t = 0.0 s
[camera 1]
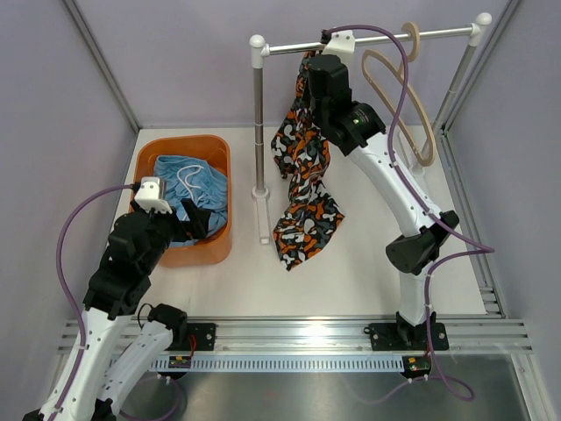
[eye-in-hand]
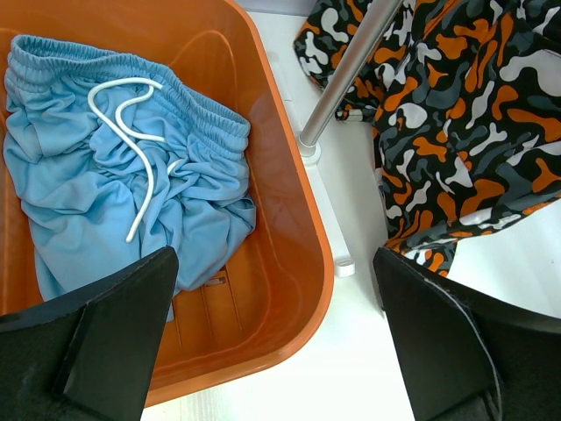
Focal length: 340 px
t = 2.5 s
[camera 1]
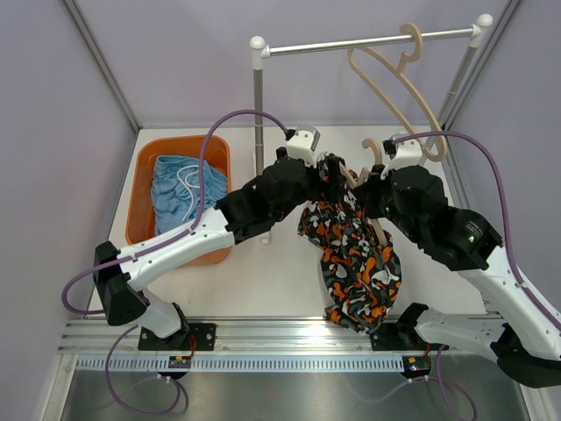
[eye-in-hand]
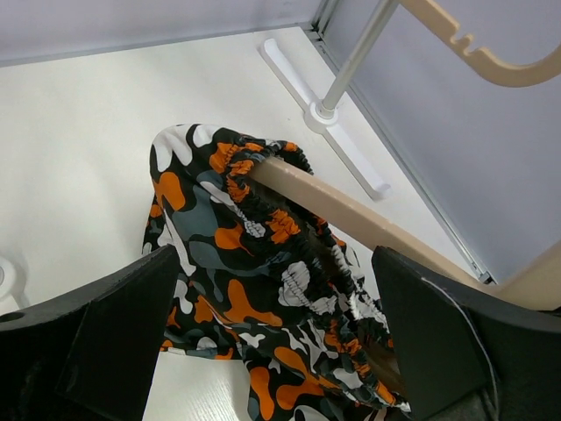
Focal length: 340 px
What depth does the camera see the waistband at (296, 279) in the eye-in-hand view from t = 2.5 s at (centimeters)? Approx. 20.1 centimetres.
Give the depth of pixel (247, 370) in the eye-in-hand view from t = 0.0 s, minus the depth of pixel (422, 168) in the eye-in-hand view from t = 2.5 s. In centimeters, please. -46.5 centimetres.
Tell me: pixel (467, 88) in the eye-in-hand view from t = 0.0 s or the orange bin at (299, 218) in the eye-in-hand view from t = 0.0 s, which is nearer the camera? The orange bin at (299, 218) in the eye-in-hand view from t = 0.0 s.
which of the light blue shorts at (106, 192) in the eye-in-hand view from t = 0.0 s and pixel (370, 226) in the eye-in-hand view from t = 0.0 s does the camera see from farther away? Pixel (370, 226) in the eye-in-hand view from t = 0.0 s.
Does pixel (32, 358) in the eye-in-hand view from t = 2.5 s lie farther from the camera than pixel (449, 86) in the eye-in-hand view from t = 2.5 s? No.
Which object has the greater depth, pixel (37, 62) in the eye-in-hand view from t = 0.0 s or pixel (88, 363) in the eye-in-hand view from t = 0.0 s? Pixel (37, 62) in the eye-in-hand view from t = 0.0 s.
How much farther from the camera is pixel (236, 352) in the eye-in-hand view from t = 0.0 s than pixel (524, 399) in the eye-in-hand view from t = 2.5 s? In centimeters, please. 28.0 centimetres.
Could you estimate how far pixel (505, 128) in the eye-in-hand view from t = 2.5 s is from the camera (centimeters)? Approx. 54.3 centimetres.
